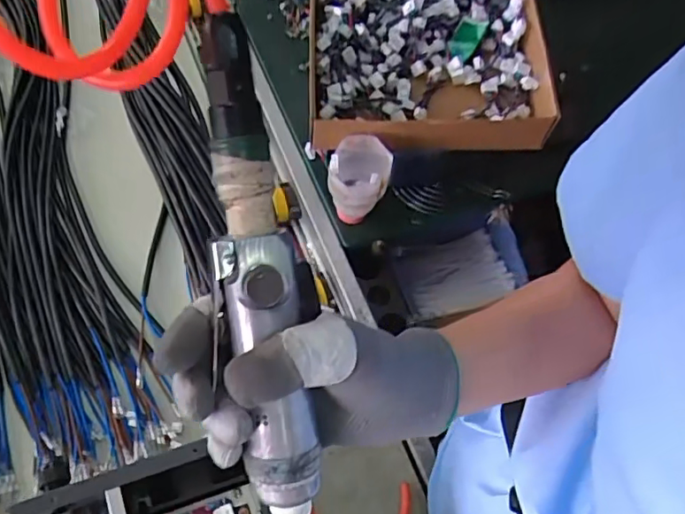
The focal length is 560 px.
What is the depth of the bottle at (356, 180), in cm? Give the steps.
Endpoints: (355, 134), (355, 224)
Physical span: about 10.6 cm
Span in the image = 224 - 134 = 90 px
Distance = focal length * physical span / span in the image = 560 * 10.6 / 90 = 66.0 cm
